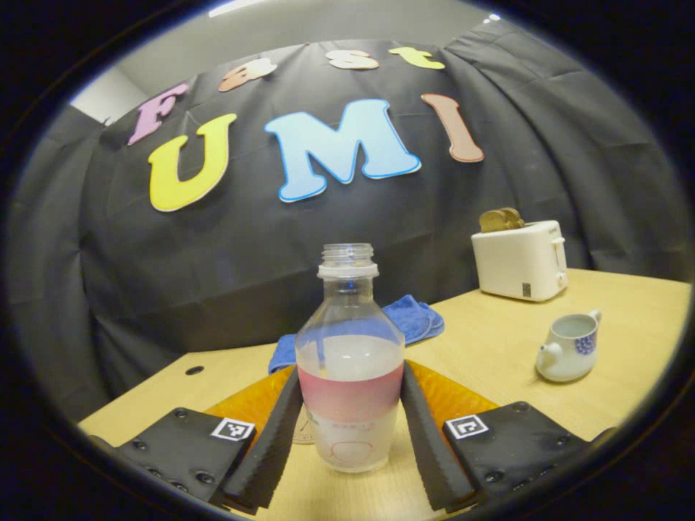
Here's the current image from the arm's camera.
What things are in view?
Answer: A plastic bottle, a toaster with bread, a small white pot with a blue pattern, a blue cloth, a wooden table, a black curtain with colourful letters, and a gripper are in view.
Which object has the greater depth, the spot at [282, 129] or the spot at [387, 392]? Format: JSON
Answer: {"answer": "spot at [282, 129]"}
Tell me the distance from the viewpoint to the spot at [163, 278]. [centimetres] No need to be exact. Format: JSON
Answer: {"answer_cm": 51}
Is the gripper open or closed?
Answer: The gripper is partly open, with its fingers on either side of a bottle.
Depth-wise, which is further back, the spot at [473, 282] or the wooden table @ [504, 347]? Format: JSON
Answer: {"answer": "spot at [473, 282]"}
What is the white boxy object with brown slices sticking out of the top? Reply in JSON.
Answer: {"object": "toaster"}
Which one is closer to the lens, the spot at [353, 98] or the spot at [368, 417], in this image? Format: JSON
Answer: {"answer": "spot at [368, 417]"}
